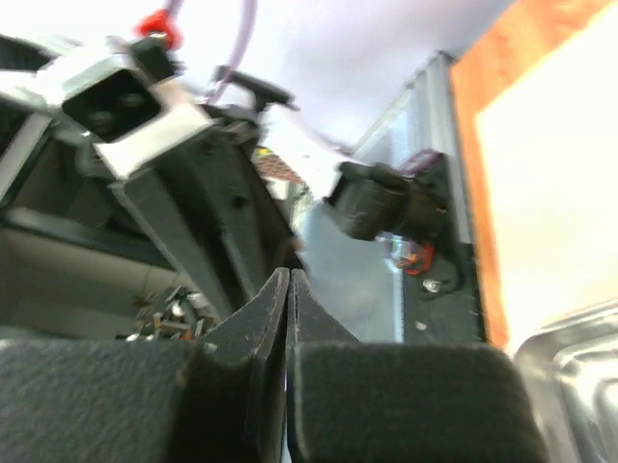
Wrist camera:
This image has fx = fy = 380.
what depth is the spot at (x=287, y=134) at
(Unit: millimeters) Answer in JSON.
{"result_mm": 505}
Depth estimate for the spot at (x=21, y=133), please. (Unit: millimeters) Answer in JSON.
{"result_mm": 3561}
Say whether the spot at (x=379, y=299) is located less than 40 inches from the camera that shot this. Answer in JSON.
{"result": true}
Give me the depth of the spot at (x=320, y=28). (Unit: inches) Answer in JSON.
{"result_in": 24}
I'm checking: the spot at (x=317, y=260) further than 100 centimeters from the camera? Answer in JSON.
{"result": false}
